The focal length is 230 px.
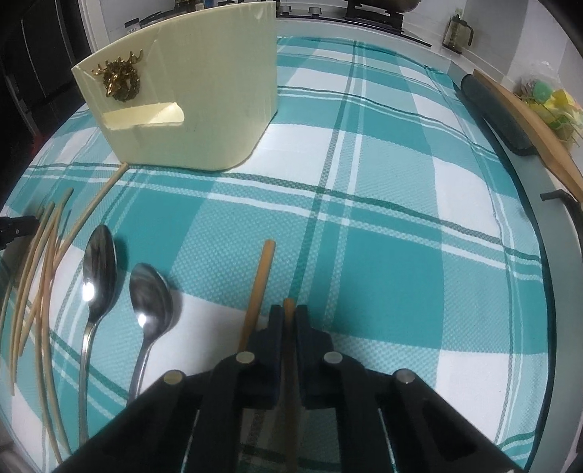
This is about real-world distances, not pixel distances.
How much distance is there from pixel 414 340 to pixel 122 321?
182 mm

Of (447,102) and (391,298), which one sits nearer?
(391,298)

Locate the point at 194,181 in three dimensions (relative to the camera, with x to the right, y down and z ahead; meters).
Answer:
(-0.077, -0.045, 0.172)

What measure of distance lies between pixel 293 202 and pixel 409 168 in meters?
0.11

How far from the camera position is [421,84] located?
313 mm

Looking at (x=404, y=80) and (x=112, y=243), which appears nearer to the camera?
(x=112, y=243)

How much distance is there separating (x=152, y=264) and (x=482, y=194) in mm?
295

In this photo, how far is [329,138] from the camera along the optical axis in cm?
19.8

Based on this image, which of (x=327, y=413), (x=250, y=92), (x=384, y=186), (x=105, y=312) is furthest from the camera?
(x=384, y=186)

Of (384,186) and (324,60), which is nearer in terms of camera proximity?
(384,186)

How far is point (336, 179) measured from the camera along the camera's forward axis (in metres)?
0.17

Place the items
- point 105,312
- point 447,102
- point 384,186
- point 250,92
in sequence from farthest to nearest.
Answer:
point 447,102, point 384,186, point 250,92, point 105,312

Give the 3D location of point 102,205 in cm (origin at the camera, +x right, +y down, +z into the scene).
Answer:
(-17.3, -3.1, 16.1)

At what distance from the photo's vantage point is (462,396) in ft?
0.30

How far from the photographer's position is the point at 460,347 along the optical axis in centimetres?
10.9

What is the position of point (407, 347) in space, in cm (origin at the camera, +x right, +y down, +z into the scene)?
(6.8, 6.3, 11.2)

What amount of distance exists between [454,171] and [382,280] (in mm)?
154

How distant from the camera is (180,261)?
0.14m

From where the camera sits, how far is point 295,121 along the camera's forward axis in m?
0.21

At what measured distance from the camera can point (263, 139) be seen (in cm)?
19.7

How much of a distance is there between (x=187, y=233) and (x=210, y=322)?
0.207ft

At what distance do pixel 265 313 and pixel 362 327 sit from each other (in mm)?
55

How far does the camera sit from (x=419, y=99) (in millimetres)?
269
